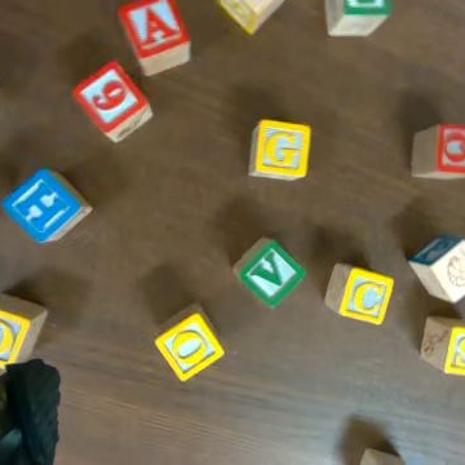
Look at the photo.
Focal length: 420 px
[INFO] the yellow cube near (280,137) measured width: 33 millimeters
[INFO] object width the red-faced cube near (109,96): 31 millimeters
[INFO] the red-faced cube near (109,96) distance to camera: 231 millimeters
